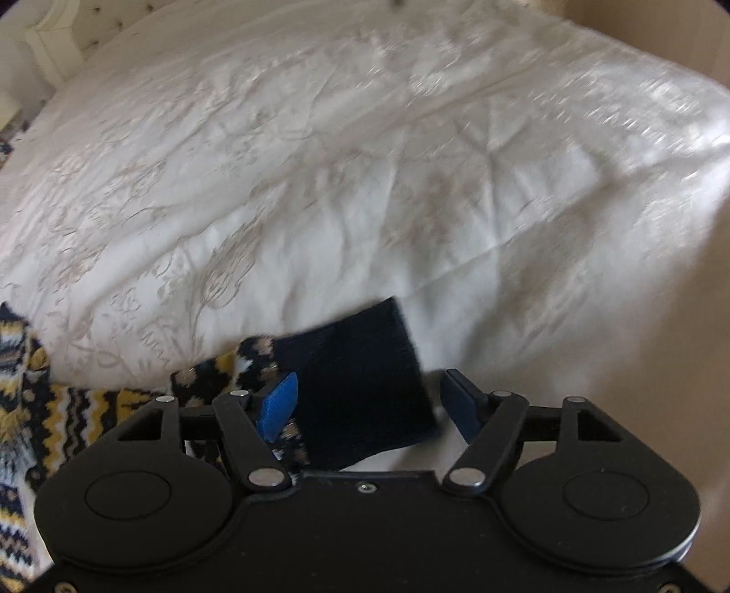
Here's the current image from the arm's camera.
The distance between the lens and the navy cuff located at 360,388 is 0.142 meters.
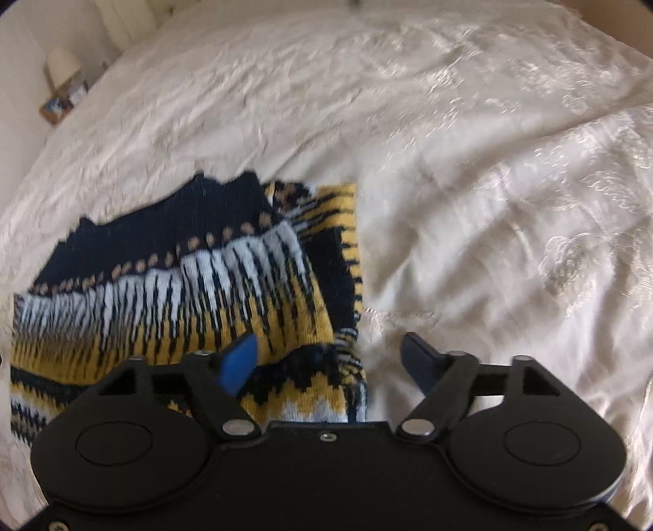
The distance between the lens and the small knitted sweater located at 171,286 is 0.192 meters.
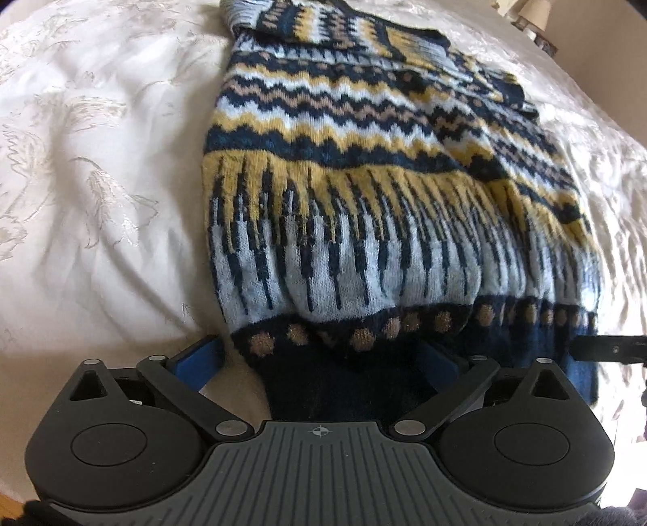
The distance between the lens and the spot at pixel 220,174 is 0.126 meters.
